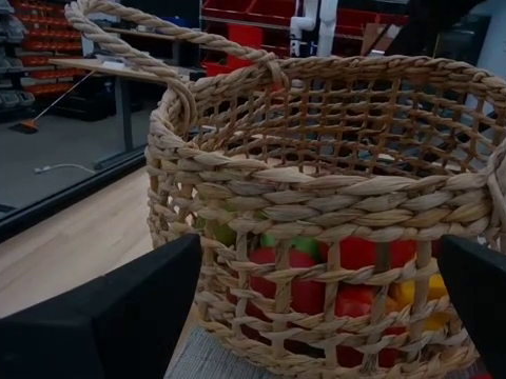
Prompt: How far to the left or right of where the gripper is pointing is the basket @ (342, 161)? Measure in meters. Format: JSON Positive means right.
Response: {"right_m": 0.043}

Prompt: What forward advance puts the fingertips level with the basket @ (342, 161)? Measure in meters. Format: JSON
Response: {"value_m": 0.282}

